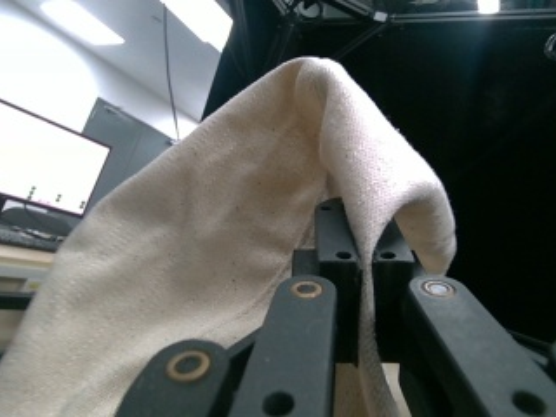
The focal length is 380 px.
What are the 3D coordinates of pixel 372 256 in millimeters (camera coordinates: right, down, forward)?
(22, 11, 86)

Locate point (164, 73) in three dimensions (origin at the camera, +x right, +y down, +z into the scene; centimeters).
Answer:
(-147.0, -175.6, 504.4)

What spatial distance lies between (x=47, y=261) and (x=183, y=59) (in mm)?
3883

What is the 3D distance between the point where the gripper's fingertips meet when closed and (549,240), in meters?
1.178

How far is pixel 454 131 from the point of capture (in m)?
1.226

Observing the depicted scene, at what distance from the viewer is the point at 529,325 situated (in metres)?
0.993

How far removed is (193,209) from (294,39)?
5.255ft

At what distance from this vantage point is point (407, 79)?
1.365 meters

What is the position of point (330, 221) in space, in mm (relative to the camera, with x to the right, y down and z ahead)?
(15, 4, 102)

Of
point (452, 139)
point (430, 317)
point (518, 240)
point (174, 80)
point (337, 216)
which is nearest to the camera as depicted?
point (430, 317)

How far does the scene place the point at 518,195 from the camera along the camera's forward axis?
107.9 centimetres

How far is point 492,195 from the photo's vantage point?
3.672ft

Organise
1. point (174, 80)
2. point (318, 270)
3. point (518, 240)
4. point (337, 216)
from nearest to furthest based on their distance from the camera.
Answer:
point (318, 270) < point (337, 216) < point (518, 240) < point (174, 80)

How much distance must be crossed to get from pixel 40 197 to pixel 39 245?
24.0cm

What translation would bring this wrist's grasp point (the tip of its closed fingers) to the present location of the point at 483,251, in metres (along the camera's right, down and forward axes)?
(0.609, 0.123, 0.986)

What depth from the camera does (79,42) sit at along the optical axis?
4464 millimetres

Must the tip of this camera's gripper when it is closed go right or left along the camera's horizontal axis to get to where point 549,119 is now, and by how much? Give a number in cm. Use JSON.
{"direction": "right", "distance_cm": 80.4}

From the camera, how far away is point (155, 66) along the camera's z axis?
4.953 metres

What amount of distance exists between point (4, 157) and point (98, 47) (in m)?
3.551

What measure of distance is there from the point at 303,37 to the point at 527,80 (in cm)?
90.1

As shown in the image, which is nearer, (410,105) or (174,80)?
(410,105)

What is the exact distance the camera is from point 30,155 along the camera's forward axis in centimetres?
169.2

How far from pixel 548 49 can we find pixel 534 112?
0.668 feet

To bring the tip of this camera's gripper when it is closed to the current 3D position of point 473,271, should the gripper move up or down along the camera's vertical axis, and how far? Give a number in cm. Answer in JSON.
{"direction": "down", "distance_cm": 18.7}

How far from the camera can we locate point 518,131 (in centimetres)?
111.4

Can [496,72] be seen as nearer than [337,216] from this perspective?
No

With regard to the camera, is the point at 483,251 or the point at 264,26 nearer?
the point at 483,251
